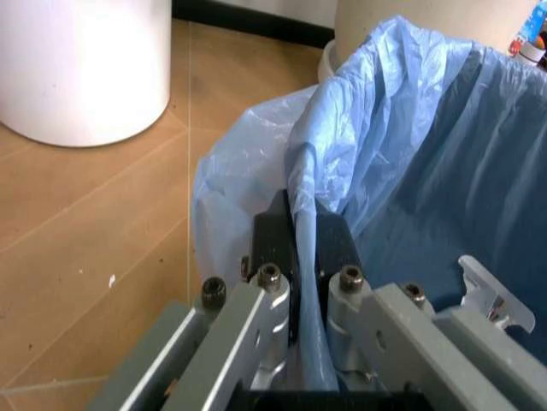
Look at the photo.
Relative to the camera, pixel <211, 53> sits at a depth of 847 millimetres.
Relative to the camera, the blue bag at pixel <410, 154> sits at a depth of 175 millimetres.
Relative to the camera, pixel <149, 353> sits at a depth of 71 millimetres.
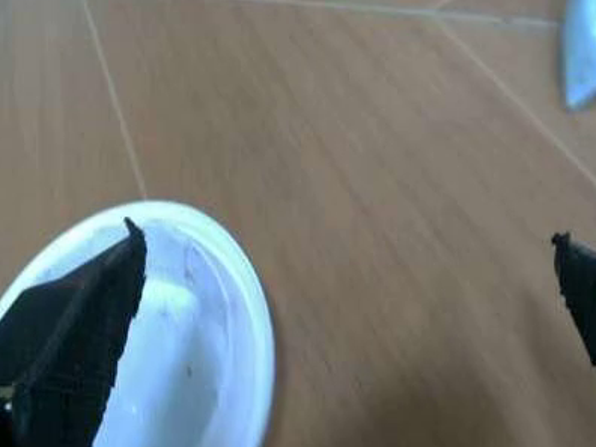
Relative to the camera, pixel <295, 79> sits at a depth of 232 millimetres.
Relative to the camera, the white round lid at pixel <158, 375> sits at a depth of 158 millimetres.
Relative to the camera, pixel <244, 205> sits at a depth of 199 millimetres.
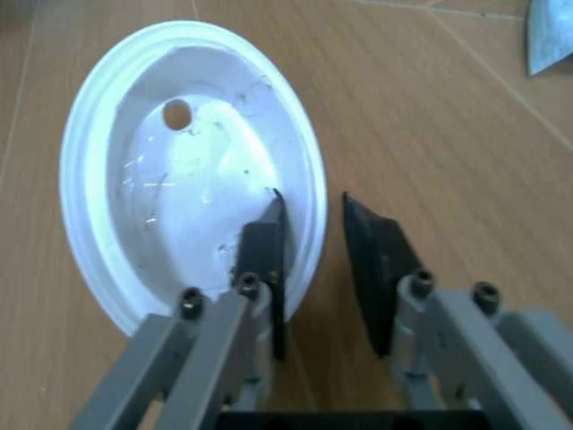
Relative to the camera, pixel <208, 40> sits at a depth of 133 millimetres.
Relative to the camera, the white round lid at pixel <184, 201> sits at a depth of 139 millimetres.
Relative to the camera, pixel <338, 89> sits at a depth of 169 millimetres.
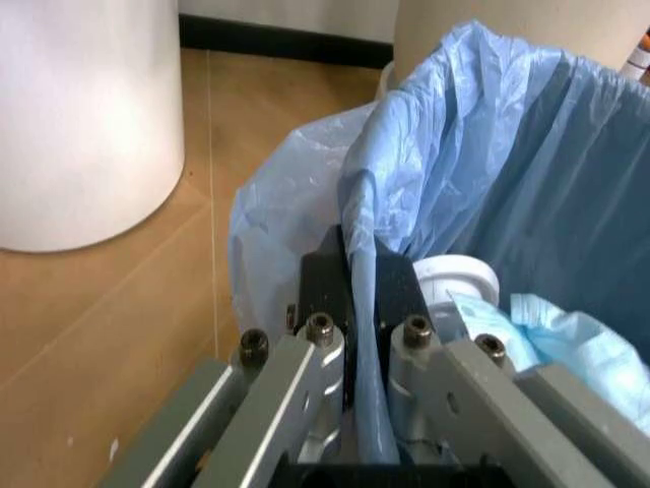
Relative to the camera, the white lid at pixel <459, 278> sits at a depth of 206 millimetres.
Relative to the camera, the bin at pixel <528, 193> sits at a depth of 198 millimetres.
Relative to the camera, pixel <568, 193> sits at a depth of 192 millimetres.
